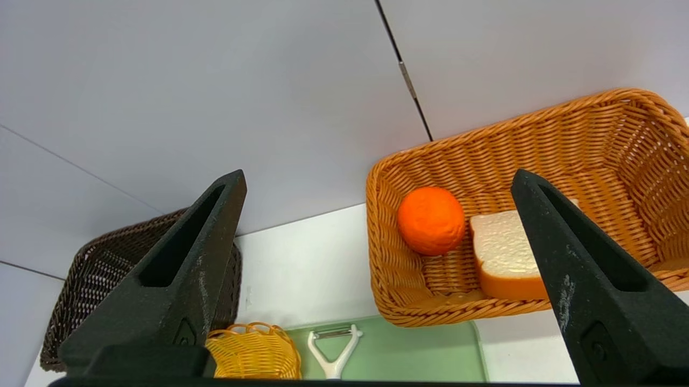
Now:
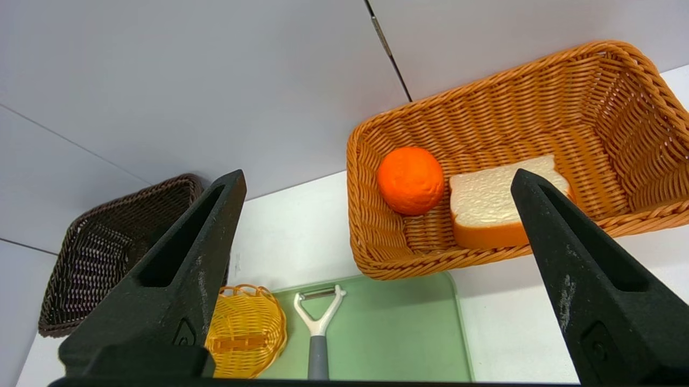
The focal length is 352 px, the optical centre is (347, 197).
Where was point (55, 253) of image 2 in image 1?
[62, 279]
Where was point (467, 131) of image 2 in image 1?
[487, 171]
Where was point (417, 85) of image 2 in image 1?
[439, 125]
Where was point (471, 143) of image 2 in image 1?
[491, 183]
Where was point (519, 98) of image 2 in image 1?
[541, 141]
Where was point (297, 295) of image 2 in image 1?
[311, 334]
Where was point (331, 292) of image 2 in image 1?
[347, 332]
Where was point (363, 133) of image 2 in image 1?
[383, 170]
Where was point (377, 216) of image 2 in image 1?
[397, 257]
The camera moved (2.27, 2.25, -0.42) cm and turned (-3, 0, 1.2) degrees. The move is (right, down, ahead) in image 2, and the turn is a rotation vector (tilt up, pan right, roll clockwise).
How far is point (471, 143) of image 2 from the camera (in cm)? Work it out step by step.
Same point in image 1: (491, 183)
Lens distortion: small
Corrected for the turn = (491, 183) rotated by (3, 0, -1.2) degrees = (491, 161)
Parallax in x = 491 - 471 = 20 px
Pixels from centre = 491 - 347 = 144 px
Depth = (focal length * move right - pixels from centre * move ahead) / parallax = (352 * 2.27 - 144 * (-0.42)) / 20 = (799.04 - (-60.48)) / 20 = 859.52 / 20 = 43.0 cm
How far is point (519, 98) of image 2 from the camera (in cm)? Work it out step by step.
Same point in image 1: (541, 141)
Lens distortion: small
Corrected for the turn = (541, 141) rotated by (3, 0, -1.2) degrees = (542, 118)
Parallax in x = 542 - 519 = 23 px
Pixels from centre = 542 - 347 = 195 px
Depth = (focal length * move right - pixels from centre * move ahead) / parallax = (352 * 2.27 - 195 * (-0.42)) / 23 = (799.04 - (-81.9)) / 23 = 880.94 / 23 = 38.3 cm
